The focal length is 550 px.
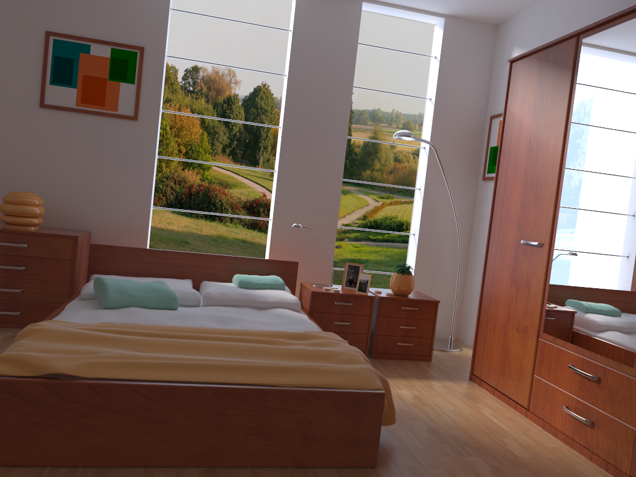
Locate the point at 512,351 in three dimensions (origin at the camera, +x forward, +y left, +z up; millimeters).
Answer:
(3049, -1074, -627)

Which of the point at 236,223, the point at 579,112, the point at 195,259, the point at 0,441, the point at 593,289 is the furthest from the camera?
the point at 236,223

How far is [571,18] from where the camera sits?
355cm

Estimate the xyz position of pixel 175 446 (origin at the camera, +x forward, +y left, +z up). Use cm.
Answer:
(194, 50, -73)

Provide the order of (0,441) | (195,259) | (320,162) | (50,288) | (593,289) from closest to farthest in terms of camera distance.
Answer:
(0,441), (593,289), (50,288), (195,259), (320,162)

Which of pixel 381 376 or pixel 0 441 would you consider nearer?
pixel 0 441

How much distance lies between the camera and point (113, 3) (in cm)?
383

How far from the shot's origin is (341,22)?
13.7 feet

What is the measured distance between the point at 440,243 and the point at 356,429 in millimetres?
2652

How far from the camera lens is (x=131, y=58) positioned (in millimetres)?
3876

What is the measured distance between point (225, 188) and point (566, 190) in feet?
13.5

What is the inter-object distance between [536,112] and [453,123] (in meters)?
1.42

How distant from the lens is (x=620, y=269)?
233 centimetres

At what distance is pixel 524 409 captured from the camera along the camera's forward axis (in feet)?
9.48

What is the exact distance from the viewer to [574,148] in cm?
269

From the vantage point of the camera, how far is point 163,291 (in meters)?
3.10

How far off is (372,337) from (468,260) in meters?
1.30

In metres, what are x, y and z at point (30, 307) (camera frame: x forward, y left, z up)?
(3.49, 1.82, -0.43)

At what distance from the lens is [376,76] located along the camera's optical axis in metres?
6.23

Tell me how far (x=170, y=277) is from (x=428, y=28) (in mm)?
4182

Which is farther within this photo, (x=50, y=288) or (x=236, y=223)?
(x=236, y=223)

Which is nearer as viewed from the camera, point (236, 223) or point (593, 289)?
point (593, 289)

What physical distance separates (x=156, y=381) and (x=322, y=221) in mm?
2470
